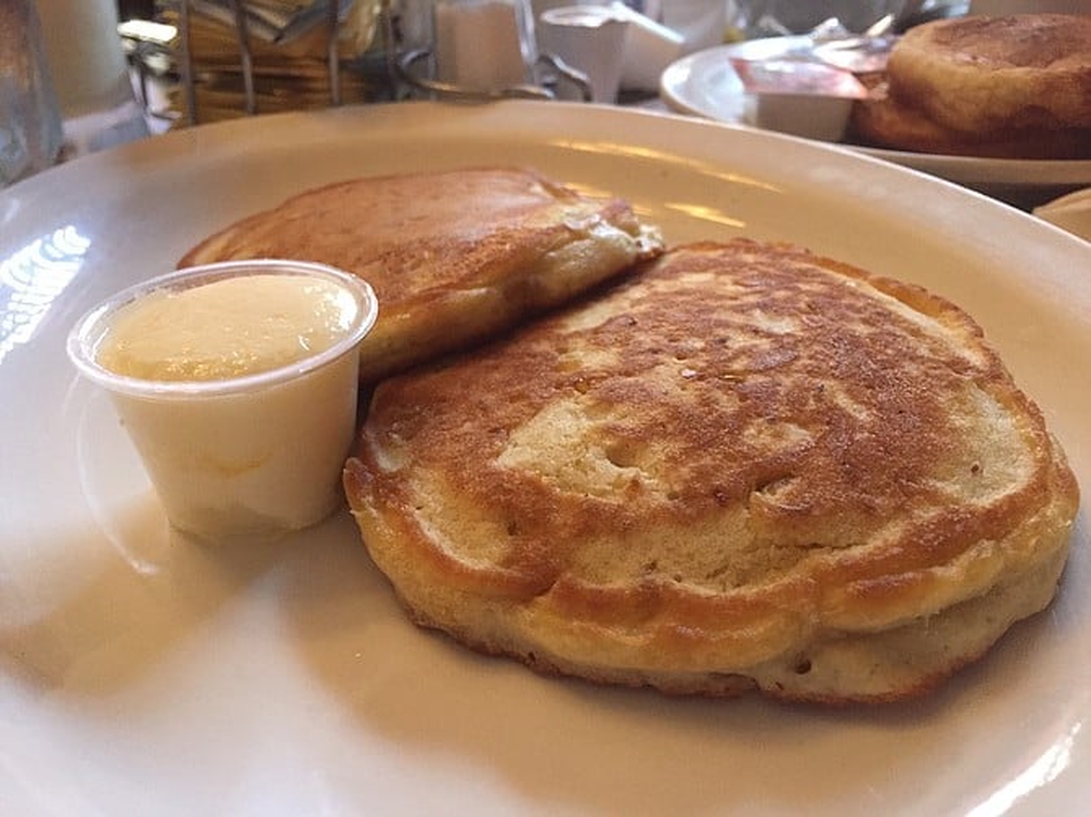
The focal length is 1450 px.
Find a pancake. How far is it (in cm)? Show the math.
Pixel: (722, 487)
Endpoints: (344, 480), (1073, 487)
Size in pixels = sqrt((1073 - 344)^2 + (487 - 480)^2) = 729 px
True size ≈ 13.5 cm
Distance from the camera = focal length * true size / size in pixels = 1450 * 13.5 / 729 = 26.9 cm
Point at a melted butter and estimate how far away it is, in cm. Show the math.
Pixel: (228, 327)
Endpoints: (98, 350), (355, 308)
Size in pixels = sqrt((355 - 98)^2 + (350 - 308)^2) = 260 px
True size ≈ 5.2 cm
Distance from the camera = focal length * true size / size in pixels = 1450 * 5.2 / 260 = 29.0 cm
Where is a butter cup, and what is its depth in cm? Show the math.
Pixel: (240, 419)
Endpoints: (67, 344), (344, 461)
Size in pixels = sqrt((344 - 67)^2 + (461 - 344)^2) = 301 px
True size ≈ 6.0 cm
Distance from the camera = focal length * true size / size in pixels = 1450 * 6.0 / 301 = 28.9 cm
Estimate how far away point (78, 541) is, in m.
0.29
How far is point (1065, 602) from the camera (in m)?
0.27
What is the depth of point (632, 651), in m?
0.25
